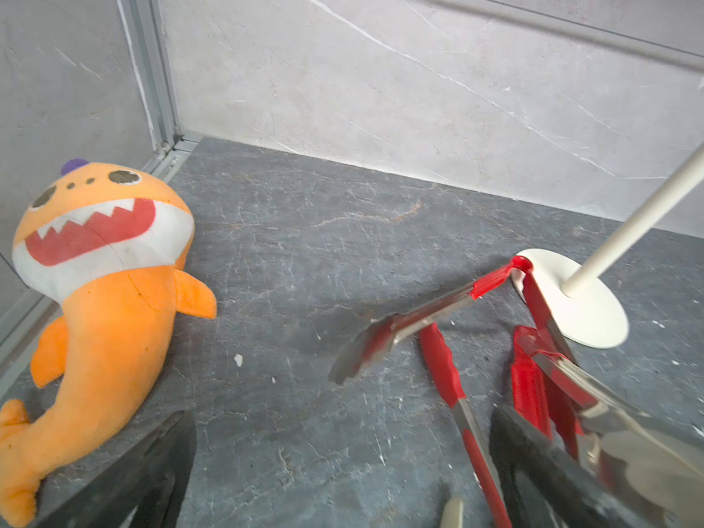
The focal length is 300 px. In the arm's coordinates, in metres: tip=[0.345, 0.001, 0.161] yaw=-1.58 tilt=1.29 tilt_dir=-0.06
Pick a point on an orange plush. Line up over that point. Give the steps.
Orange plush: pixel (103, 239)
Where the gripper would land: (303, 518)
Gap right in the image ~ -0.157 m
Gap up in the image ~ 0.127 m
Image right, in the arm's axes = (cos(yaw), sin(yaw)) = (cos(-1.58), sin(-1.58)) = (-0.009, -1.000)
Image up, in the arm's axes = (-sin(yaw), cos(yaw)) = (1.000, -0.009)
Move = gap right * image right + gap up * image up = -0.157 * (-0.009, -1.000) + 0.127 * (1.000, -0.009) = (0.128, 0.156) m
New position = tip + move = (0.345, 0.001) + (0.128, 0.156) = (0.473, 0.157) m
Length of the move = sqrt(0.128**2 + 0.156**2) = 0.202 m
Already lined up (within 0.02 m)? 0.202 >= 0.02, so no
